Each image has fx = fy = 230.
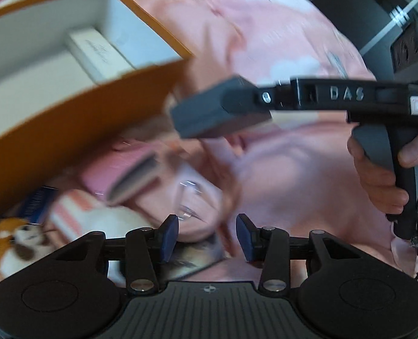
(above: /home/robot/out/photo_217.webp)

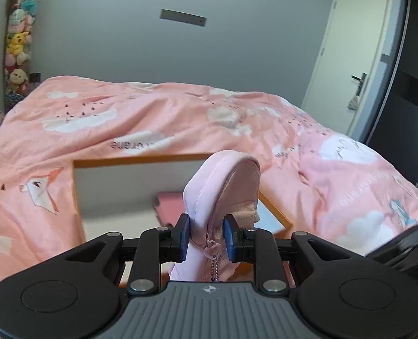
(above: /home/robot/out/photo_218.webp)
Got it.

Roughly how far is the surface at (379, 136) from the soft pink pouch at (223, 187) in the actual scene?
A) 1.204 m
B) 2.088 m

B) 2.088 m

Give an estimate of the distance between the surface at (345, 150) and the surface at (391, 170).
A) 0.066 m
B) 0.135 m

B) 0.135 m

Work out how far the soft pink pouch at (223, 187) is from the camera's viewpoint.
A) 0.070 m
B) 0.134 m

B) 0.134 m

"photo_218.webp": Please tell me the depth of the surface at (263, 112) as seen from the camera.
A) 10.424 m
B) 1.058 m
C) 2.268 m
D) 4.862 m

B) 1.058 m

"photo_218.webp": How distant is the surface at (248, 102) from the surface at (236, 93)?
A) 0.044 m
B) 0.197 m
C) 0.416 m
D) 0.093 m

D) 0.093 m

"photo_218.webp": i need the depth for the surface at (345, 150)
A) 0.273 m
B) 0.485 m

B) 0.485 m

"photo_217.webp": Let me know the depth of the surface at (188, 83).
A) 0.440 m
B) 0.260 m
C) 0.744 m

B) 0.260 m

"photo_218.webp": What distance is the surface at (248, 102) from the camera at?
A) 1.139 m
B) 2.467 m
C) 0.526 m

A) 1.139 m

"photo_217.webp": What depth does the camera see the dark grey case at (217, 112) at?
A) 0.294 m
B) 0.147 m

B) 0.147 m

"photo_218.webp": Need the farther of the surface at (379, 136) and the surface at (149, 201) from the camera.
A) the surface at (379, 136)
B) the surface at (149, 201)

A) the surface at (379, 136)

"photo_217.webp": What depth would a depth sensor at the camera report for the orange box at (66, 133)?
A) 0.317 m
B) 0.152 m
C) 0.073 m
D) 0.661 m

B) 0.152 m

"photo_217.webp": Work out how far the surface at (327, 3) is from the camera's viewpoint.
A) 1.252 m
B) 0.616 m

A) 1.252 m

